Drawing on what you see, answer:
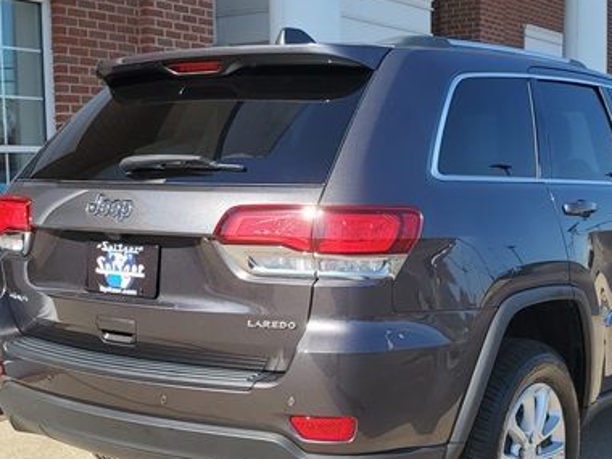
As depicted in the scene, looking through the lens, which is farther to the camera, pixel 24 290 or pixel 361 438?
pixel 24 290

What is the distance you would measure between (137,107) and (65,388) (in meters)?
1.07

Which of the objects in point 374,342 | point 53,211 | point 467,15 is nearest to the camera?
point 374,342

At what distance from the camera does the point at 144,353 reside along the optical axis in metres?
3.25

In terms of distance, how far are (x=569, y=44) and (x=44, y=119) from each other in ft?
22.9

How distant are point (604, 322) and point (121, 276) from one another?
77.1 inches

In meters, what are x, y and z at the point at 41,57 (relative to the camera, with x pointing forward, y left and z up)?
(7.87, 2.03, 1.32)

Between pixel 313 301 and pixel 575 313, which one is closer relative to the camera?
pixel 313 301

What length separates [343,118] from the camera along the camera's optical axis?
10.3 ft

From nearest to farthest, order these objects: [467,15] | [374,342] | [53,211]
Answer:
[374,342] → [53,211] → [467,15]

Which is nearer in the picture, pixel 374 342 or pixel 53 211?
pixel 374 342

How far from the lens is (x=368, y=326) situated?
288cm

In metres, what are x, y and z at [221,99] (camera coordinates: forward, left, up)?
(3.45, 0.29, 0.45)

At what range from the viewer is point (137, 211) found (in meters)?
3.24

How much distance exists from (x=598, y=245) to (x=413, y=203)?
1276 mm

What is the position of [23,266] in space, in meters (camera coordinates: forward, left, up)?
(3.69, 1.03, -0.14)

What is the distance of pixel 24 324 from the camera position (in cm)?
366

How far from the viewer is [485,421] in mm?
3258

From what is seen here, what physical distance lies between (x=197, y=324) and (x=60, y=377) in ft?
2.02

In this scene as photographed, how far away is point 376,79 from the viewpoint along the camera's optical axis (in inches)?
127

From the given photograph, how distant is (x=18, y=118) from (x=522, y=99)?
5.00m

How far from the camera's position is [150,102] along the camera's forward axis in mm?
3704

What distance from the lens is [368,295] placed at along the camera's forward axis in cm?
288
